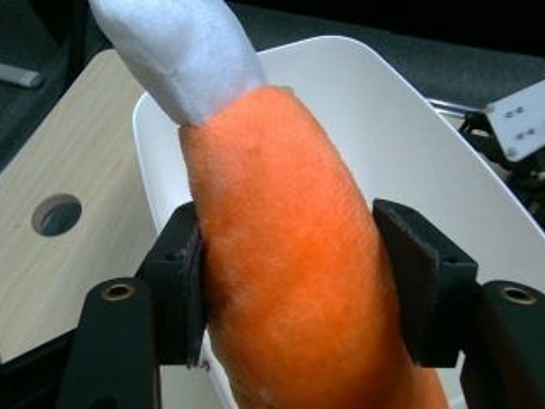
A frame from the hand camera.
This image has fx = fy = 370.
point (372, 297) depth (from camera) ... 0.08 metres
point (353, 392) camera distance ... 0.08 metres
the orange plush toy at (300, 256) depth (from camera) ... 0.08 metres
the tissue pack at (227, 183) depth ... Not found
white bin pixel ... (426, 161)
